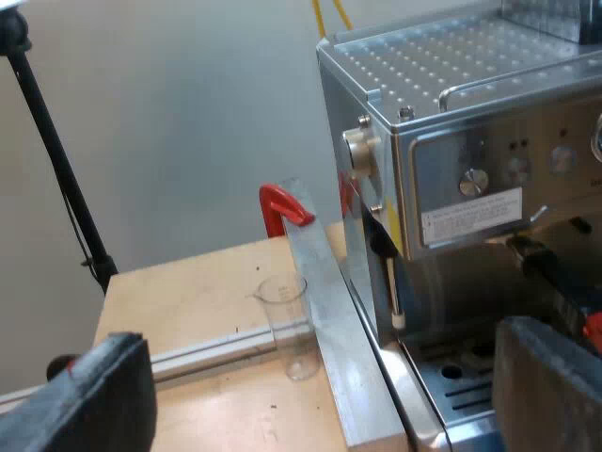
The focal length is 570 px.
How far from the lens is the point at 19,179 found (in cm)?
123.7

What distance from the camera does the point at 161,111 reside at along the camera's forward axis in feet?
4.058

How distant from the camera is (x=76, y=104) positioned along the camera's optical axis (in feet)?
3.917

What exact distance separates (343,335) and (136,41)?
841 millimetres

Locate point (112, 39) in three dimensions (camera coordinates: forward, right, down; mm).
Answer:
(1145, -391, -401)

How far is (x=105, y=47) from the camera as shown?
1151 millimetres

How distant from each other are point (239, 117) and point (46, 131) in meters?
0.471

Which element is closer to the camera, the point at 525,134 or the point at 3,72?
the point at 525,134

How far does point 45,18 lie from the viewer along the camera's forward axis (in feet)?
3.619

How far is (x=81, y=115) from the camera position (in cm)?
120.7

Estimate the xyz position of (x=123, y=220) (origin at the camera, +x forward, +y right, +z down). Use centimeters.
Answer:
(133.6, -43.1, -4.6)

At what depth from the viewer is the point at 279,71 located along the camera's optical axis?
49.12 inches

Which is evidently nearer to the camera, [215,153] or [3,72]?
[3,72]

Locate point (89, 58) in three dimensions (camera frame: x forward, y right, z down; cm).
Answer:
(115.6, -44.0, -36.5)

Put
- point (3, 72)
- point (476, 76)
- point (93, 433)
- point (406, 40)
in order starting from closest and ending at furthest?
point (93, 433) → point (476, 76) → point (406, 40) → point (3, 72)

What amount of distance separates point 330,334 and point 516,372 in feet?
1.644

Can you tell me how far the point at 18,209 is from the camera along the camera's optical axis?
126.7 centimetres

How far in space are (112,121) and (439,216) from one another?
101.5 centimetres

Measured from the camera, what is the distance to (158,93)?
3.995ft

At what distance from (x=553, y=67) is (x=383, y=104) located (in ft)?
0.353

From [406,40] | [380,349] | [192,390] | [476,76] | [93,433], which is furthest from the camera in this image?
[192,390]

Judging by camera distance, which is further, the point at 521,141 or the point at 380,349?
the point at 380,349

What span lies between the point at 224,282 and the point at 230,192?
577mm
